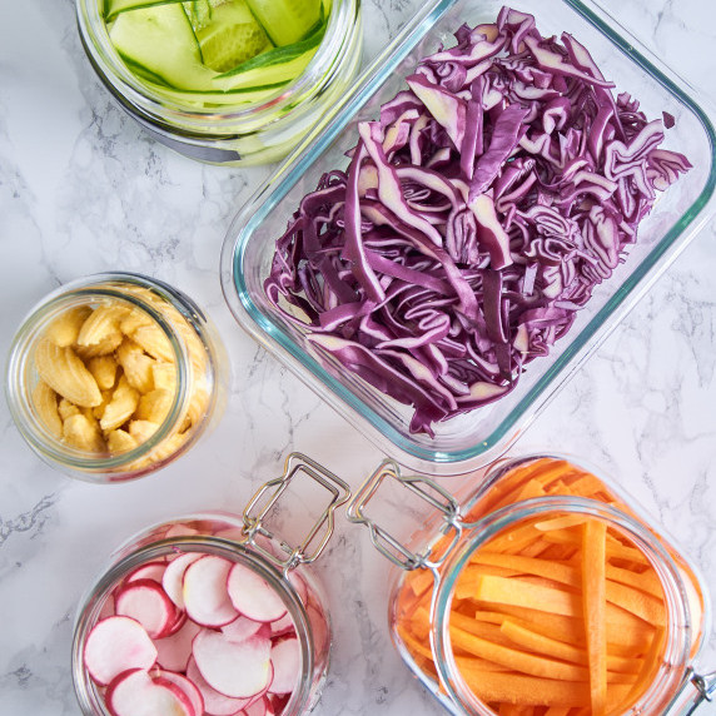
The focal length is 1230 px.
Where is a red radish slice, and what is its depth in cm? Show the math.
Position in the image: (147, 696)
Endpoints: (107, 690), (200, 712)
Size in the image = sqrt((200 - 107)^2 + (712 - 690)^2) = 96 px
Real size ≈ 3.7 cm
Depth = focal length * real size / size in the image = 1230 * 3.7 / 96 = 47.4 cm
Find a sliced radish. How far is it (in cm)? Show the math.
Position in the image: (233, 664)
Endpoints: (193, 646), (271, 679)
Size in the image = sqrt((271 - 193)^2 + (679 - 646)^2) = 85 px
Real size ≈ 3.2 cm
Depth = focal length * real size / size in the image = 1230 * 3.2 / 85 = 46.3 cm
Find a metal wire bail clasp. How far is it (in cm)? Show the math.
Position in the image: (271, 501)
Endpoints: (267, 558), (322, 466)
Size in the image = sqrt((322 - 267)^2 + (558 - 466)^2) = 107 px
Real size ≈ 4.3 cm
Depth = focal length * real size / size in the image = 1230 * 4.3 / 107 = 49.4 cm
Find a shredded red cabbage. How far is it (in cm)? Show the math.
Position in the image: (472, 218)
Endpoints: (341, 361), (600, 71)
Size in the image = sqrt((600 - 341)^2 + (361 - 71)^2) = 389 px
Real size ≈ 14.1 cm
Depth = focal length * real size / size in the image = 1230 * 14.1 / 389 = 44.6 cm
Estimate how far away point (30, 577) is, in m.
0.527
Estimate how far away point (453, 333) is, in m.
0.450
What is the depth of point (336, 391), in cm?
46.7
